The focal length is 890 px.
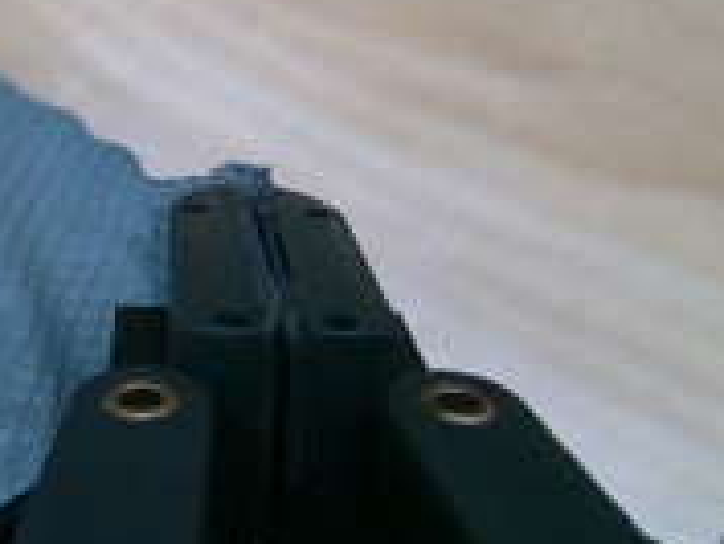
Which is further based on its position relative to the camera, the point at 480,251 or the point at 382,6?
the point at 382,6

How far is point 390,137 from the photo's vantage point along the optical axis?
0.538 ft

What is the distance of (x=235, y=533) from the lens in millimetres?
82

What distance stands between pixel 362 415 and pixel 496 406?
0.012m

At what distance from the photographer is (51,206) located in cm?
11.2

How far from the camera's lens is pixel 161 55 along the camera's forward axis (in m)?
0.164

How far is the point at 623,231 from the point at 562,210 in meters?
0.011

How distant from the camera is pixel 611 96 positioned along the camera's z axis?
0.178 m

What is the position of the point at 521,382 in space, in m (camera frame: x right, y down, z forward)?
(0.024, 0.017, 0.147)

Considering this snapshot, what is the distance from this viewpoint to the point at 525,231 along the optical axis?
160 mm

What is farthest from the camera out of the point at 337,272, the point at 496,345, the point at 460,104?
the point at 460,104

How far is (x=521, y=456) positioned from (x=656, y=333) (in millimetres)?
91

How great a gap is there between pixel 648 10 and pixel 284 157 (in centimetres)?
8.3

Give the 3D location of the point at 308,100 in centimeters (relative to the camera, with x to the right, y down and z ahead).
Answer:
(-1.0, -3.2, 16.5)

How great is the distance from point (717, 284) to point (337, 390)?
3.96 inches

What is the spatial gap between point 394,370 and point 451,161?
8.6 cm

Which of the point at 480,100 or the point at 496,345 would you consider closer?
the point at 496,345

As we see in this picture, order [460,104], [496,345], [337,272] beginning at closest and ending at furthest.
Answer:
1. [337,272]
2. [496,345]
3. [460,104]

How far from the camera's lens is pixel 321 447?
83 millimetres

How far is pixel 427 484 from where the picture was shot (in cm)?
6.8

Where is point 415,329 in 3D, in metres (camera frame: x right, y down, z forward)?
(0.008, 0.009, 0.147)

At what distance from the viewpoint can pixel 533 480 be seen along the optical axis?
2.70 inches

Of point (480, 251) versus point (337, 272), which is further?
point (480, 251)
